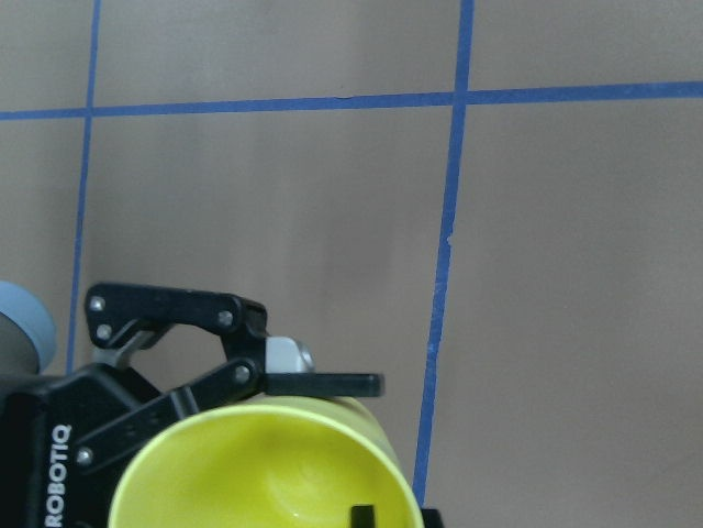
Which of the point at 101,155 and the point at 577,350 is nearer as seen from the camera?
the point at 577,350

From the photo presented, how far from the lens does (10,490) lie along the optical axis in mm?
178

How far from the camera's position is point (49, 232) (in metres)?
0.568

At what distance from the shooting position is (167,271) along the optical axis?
49.4 centimetres

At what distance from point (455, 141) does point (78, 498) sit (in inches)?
12.42

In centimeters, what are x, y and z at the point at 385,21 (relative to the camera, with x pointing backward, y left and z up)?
(-40.1, -2.6, 19.0)

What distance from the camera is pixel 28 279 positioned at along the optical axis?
583mm

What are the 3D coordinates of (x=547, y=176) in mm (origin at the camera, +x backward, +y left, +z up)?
(-350, -135, 59)

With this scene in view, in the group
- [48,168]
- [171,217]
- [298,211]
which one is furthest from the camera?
[48,168]

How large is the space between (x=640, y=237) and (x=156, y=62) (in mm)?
457

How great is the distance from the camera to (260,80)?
0.450 meters

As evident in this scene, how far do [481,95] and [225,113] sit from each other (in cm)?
23.2

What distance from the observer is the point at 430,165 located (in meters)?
0.385

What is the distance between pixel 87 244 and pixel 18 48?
0.263 meters

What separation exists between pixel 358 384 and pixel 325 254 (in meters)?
0.269

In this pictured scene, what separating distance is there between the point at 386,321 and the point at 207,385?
24.3cm

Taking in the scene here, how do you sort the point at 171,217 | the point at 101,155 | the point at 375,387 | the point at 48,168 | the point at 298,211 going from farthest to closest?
1. the point at 48,168
2. the point at 101,155
3. the point at 171,217
4. the point at 298,211
5. the point at 375,387

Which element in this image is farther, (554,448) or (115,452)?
(554,448)

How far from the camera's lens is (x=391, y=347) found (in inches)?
15.60

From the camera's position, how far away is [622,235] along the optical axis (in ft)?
1.083

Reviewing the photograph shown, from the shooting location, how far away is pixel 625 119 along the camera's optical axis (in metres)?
0.330

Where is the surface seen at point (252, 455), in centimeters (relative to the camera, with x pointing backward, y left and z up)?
(-18.9, 3.7, -7.2)

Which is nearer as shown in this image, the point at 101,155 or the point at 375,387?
the point at 375,387
